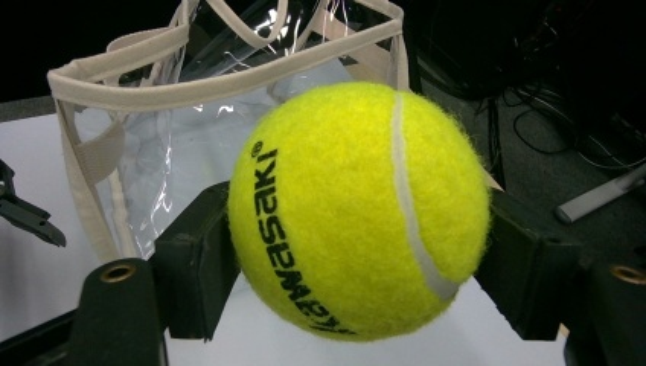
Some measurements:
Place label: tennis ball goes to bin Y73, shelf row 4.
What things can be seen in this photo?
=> A tennis ball, a dark gripper, a clear bag with beige trim, a white surface and some cables are in view.
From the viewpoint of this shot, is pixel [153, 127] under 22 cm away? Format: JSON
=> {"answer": false}
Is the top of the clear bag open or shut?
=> Open
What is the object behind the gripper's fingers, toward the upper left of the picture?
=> It is a clear plastic bag with beige trim.
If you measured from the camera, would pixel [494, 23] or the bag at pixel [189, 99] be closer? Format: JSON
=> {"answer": "bag at pixel [189, 99]"}
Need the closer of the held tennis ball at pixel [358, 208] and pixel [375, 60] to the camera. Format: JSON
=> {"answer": "held tennis ball at pixel [358, 208]"}
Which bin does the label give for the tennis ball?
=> The label gives bin Y73.
